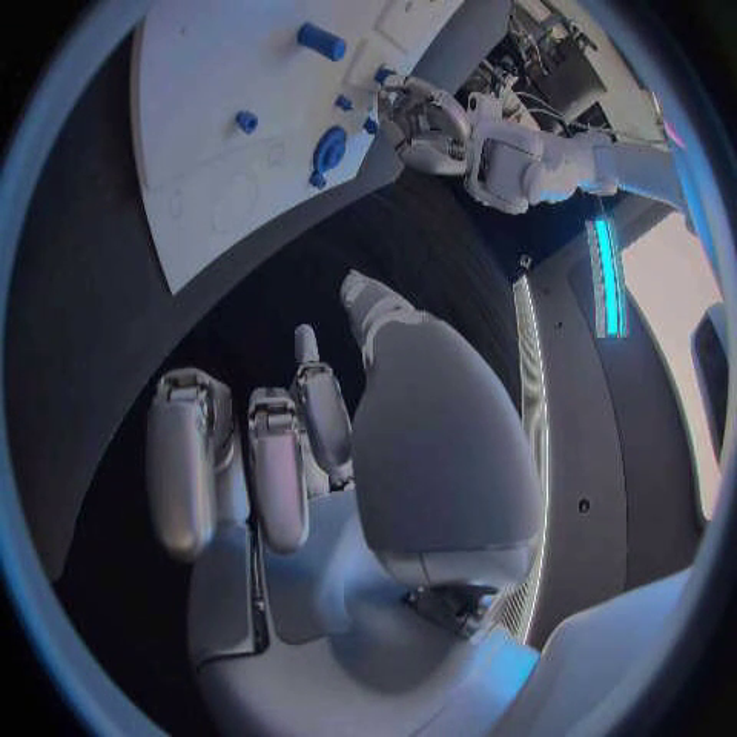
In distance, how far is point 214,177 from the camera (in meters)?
0.121

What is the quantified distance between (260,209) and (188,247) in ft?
0.328

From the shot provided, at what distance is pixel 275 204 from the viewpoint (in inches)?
9.04

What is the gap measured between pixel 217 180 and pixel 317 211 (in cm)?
26.6

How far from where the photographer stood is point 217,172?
12.0 centimetres

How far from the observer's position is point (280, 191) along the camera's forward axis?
21.7cm

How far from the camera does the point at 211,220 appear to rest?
0.150 m

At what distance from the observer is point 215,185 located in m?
0.128

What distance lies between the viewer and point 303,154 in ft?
0.651

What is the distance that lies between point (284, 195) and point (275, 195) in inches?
0.82

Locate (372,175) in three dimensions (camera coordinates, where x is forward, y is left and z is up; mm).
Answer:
(457, -26, 407)

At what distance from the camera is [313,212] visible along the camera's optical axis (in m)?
0.357

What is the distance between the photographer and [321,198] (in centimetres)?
34.1

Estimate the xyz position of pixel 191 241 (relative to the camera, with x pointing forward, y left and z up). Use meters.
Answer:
(0.143, 0.164, 0.097)

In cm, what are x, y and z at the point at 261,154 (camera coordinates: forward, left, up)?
(14.9, 10.0, 17.0)
